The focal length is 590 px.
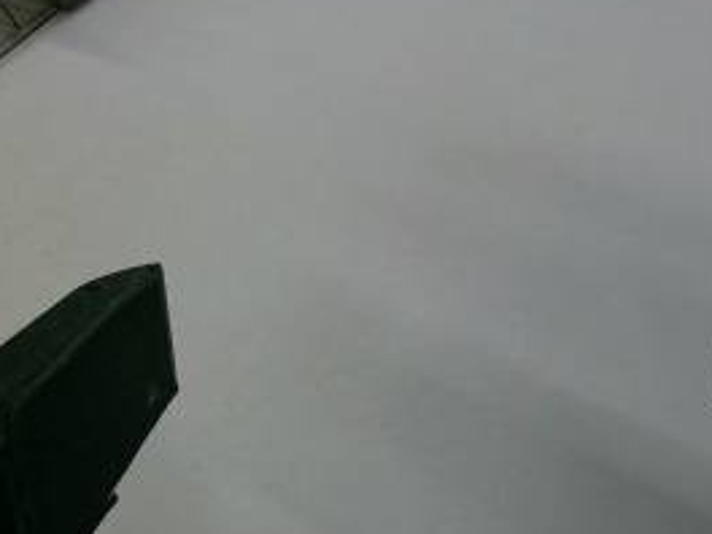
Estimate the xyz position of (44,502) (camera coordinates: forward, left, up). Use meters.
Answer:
(0.063, 0.032, -0.024)

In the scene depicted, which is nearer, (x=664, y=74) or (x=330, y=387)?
(x=330, y=387)

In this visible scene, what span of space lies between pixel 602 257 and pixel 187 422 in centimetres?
11.1

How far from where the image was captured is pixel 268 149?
189 millimetres

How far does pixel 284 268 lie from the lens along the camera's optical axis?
162 millimetres

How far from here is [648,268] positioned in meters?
0.145

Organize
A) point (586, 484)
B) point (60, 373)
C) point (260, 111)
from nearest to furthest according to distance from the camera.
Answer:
point (60, 373)
point (586, 484)
point (260, 111)

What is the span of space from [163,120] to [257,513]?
137 millimetres

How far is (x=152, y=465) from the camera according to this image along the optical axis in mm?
137

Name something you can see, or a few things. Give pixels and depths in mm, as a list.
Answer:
- bare white bench [519,125]: 179 mm

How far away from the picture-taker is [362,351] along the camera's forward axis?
0.475 ft

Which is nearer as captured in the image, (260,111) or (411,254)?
(411,254)

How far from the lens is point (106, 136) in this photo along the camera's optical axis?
0.205 m

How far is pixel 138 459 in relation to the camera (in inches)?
5.44

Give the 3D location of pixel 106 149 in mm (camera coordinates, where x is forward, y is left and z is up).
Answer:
(200, 84, 40)

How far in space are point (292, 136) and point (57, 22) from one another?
5.33 inches

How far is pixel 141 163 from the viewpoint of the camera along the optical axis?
0.194 metres

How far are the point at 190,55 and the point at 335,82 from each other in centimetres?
6.2
